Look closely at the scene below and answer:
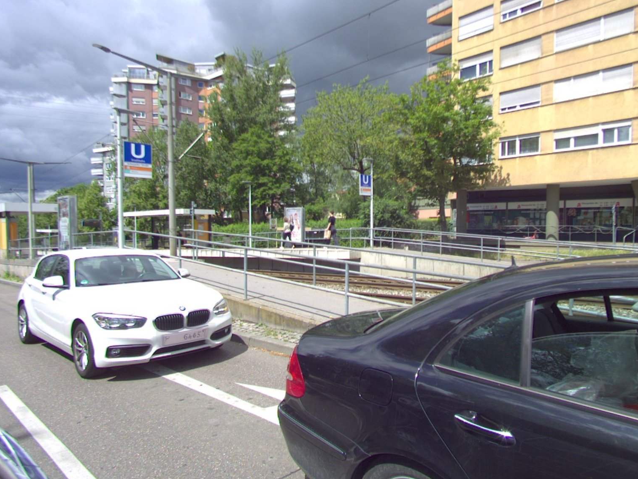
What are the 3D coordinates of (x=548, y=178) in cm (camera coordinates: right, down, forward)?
(1335, -342, 2379)

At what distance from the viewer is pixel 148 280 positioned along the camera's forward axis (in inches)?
235

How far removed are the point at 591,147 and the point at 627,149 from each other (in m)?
1.75

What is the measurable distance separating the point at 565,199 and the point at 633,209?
3696mm

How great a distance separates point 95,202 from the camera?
72527 millimetres

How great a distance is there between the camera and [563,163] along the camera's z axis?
23.1m

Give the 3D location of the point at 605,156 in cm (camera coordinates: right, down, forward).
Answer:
(1530, -431, 2165)

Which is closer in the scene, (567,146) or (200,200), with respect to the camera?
(567,146)

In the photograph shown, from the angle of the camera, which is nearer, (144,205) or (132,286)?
(132,286)

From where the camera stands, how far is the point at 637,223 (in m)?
23.9

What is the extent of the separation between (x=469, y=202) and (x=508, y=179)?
5373 millimetres

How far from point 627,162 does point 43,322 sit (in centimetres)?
2519

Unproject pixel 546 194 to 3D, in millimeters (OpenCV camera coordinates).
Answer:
(15277, -2933, 27423)

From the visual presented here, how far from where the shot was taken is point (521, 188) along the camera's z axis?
2704 centimetres

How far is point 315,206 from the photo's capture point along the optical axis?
176 ft

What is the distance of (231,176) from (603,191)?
46578mm

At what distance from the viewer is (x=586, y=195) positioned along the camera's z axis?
1008 inches

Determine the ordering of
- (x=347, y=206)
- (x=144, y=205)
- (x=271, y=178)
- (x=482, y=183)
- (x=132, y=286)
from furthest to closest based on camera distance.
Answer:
(x=144, y=205) → (x=271, y=178) → (x=347, y=206) → (x=482, y=183) → (x=132, y=286)

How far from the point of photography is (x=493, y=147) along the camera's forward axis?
2616 centimetres

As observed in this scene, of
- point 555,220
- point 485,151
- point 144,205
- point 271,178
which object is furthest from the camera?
point 144,205

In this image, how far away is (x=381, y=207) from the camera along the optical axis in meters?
30.2

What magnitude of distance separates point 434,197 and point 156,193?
42.3 meters
